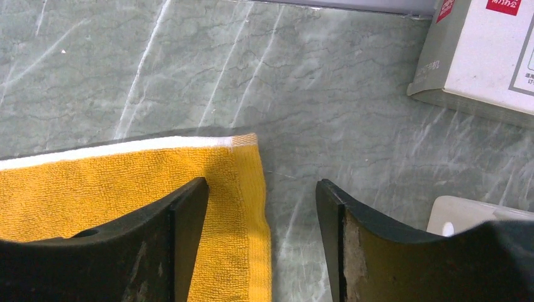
(1) Tell me the sideways distance I'd have to cover to line up with the yellow towel at 63,188. In inches, please. A rough figure will do.
Solution: 5 left
